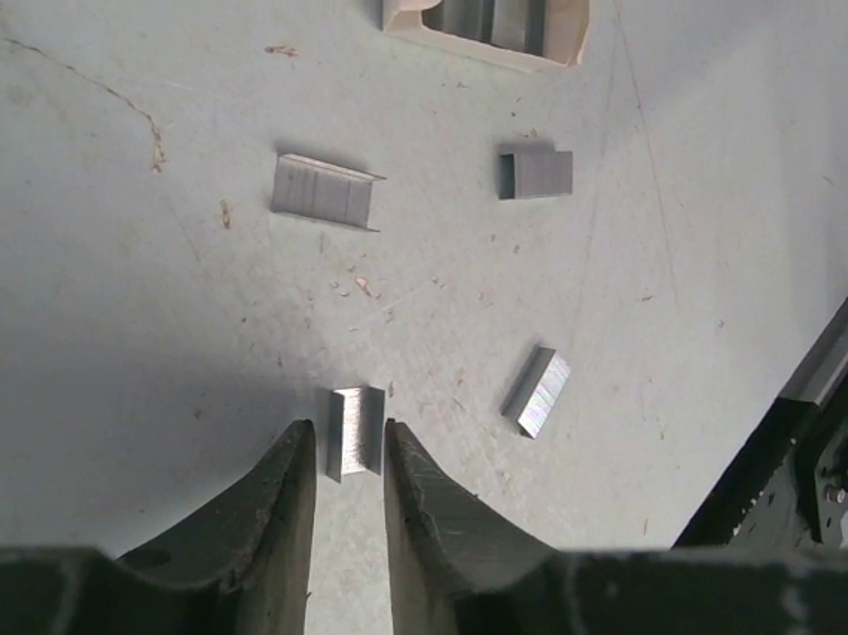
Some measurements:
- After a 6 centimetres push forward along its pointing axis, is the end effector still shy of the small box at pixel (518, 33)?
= yes
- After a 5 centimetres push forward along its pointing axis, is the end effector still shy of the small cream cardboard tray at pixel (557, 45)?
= yes
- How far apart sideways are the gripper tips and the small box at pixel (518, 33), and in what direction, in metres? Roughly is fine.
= right 0.05
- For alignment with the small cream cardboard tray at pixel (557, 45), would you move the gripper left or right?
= right
